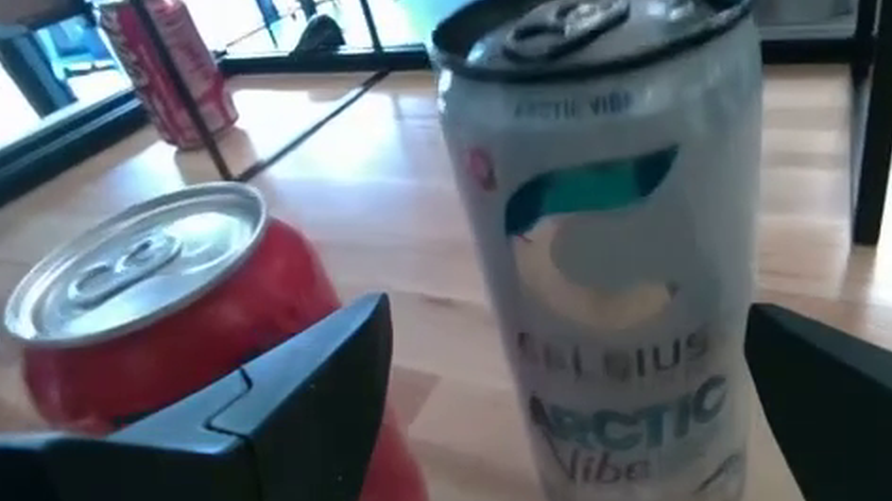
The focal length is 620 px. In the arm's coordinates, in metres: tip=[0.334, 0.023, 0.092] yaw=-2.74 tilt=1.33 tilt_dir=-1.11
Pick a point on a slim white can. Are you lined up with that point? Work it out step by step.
Slim white can: at (613, 259)
Going straight down, the gripper lands at: (585, 324)
Gap right in the picture ≈ 0.007 m
Gap up in the picture ≈ 0.001 m
Picture right, in the arm's axes = (cos(yaw), sin(yaw)) = (cos(-2.74), sin(-2.74)) = (-0.920, -0.391)
Picture up, in the arm's axes = (-sin(yaw), cos(yaw)) = (0.391, -0.920)
Move = gap right × picture right + gap up × picture up = 0.007 × (-0.920, -0.391) + 0.001 × (0.391, -0.920) = (-0.006, -0.004) m
Goal = tip + move = (0.334, 0.023) + (-0.006, -0.004) = (0.328, 0.019) m
Distance to move = √((-0.006)² + (-0.004)²) = 0.007 m
Lined up (within 0.02 m)? 0.007 < 0.02, so yes
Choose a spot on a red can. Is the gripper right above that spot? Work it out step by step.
Red can: at (195, 333)
Going straight down, the gripper lands at: (585, 324)
Gap right in the picture ≈ -0.074 m
Gap up in the picture ≈ 0.004 m
Picture right, in the arm's axes = (cos(yaw), sin(yaw)) = (cos(-2.74), sin(-2.74)) = (-0.920, -0.391)
Picture up, in the arm's axes = (-sin(yaw), cos(yaw)) = (0.391, -0.920)
Move = gap right × picture right + gap up × picture up = -0.074 × (-0.920, -0.391) + 0.004 × (0.391, -0.920) = (0.070, 0.025) m
Goal = tip + move = (0.334, 0.023) + (0.070, 0.025) = (0.404, 0.048) m
Distance to move = √(0.070² + 0.025²) = 0.074 m
Lined up (within 0.02 m)? 0.074 ≥ 0.02, so no
